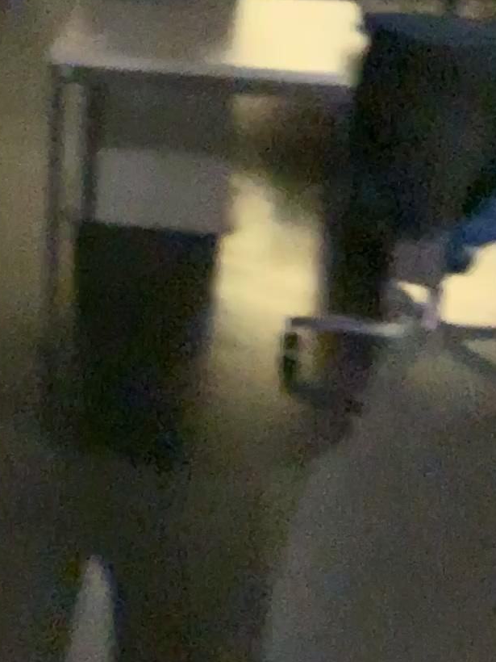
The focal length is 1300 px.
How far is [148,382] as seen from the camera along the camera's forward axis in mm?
992

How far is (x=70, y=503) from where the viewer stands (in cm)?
106

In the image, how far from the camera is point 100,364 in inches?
39.8

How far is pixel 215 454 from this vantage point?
3.32 ft

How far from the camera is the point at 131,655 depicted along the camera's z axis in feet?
6.28
